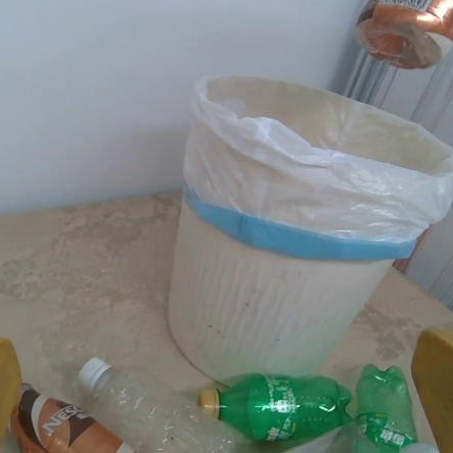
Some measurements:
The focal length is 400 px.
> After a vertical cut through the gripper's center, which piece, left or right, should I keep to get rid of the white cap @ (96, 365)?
right
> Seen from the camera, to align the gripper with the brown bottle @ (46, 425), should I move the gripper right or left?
left
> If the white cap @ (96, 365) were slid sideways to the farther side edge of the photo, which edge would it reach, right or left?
right
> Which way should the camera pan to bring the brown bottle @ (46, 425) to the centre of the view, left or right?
left
